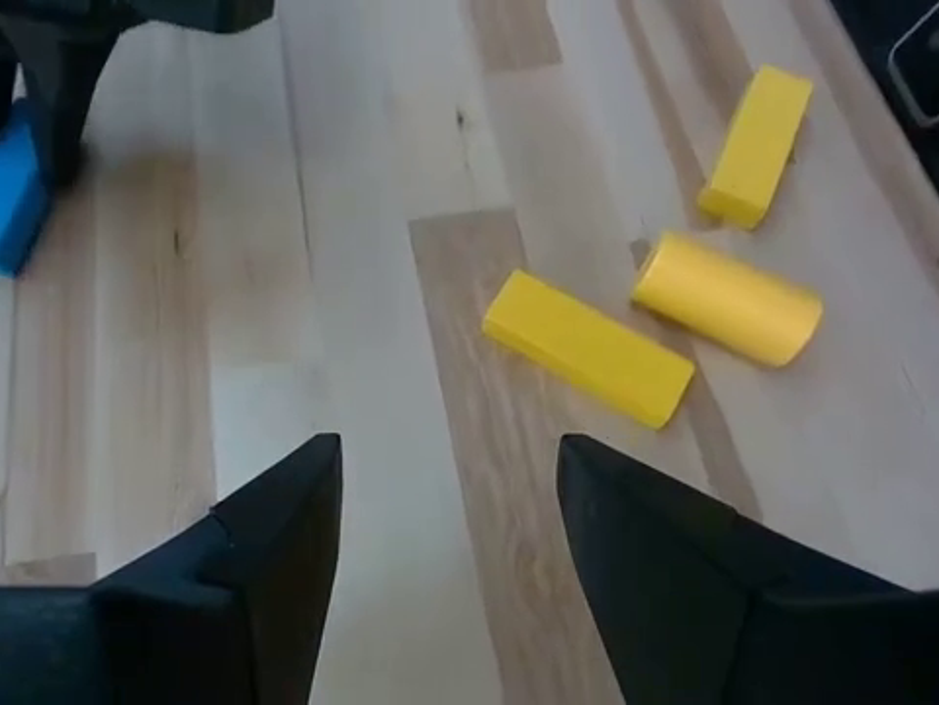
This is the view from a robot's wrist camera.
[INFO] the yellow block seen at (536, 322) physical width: 1.1 in.
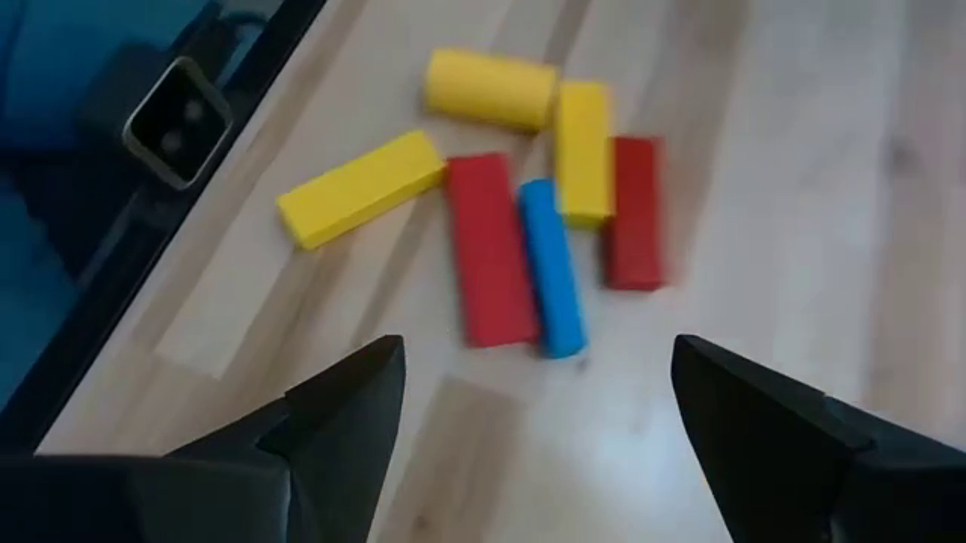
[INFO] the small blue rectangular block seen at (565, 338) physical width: 0.7 in.
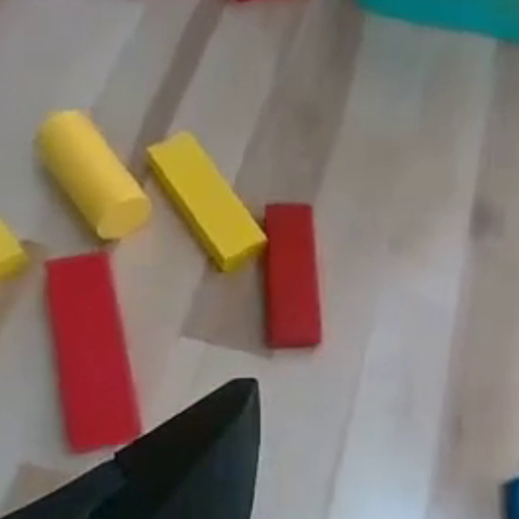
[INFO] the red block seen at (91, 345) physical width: 1.2 in.
